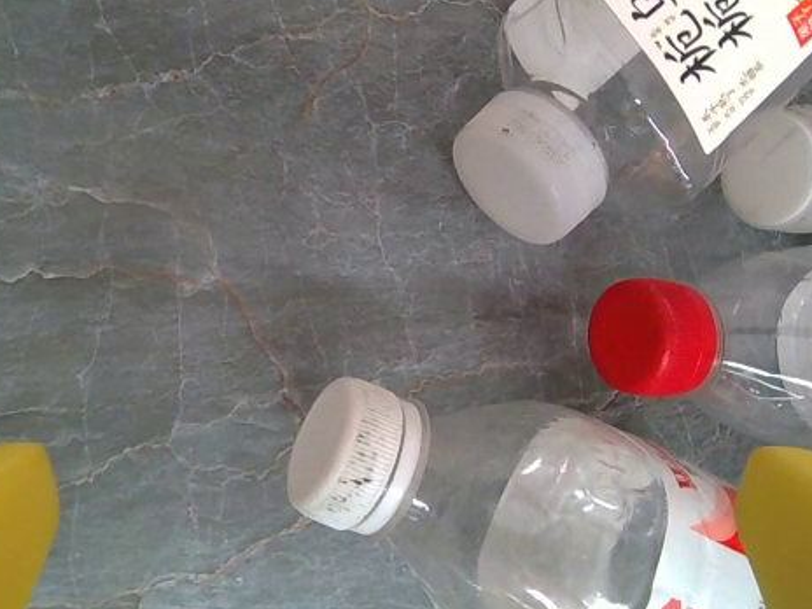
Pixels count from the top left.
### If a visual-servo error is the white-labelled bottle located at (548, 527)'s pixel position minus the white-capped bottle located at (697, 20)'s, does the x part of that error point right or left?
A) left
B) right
A) left

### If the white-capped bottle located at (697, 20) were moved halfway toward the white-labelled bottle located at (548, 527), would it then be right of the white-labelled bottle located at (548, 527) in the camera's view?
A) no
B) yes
B) yes

